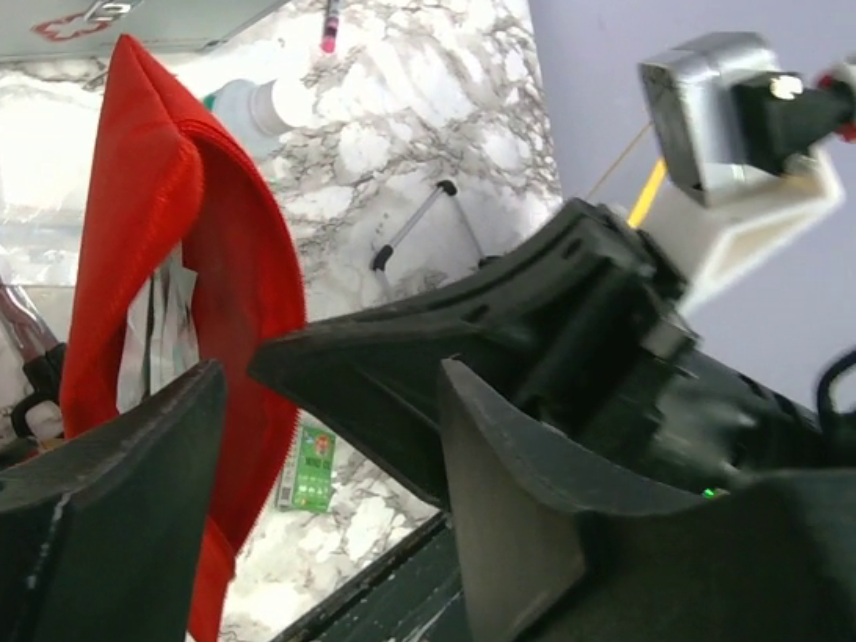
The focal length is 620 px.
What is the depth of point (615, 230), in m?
0.18
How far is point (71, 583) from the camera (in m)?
0.07
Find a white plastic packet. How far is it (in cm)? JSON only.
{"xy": [35, 127], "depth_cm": 33.1}
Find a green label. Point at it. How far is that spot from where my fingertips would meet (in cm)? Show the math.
Where the fingertips would meet: at (331, 373), depth ≈ 14.9 cm
Green label: at (308, 476), depth ≈ 42.8 cm
Forward = object depth - fingertip depth = 42.8 - 14.9 = 27.9 cm
Right of the fingertips ≈ -2.9 cm
Down from the fingertips ≈ 10.7 cm
Straight-line distance = √(forward² + right² + down²) = √(27.9² + (-2.9)² + 10.7²) = 30.0 cm
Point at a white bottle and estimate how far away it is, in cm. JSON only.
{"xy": [254, 111], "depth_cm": 33.9}
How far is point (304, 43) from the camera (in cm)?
49.2
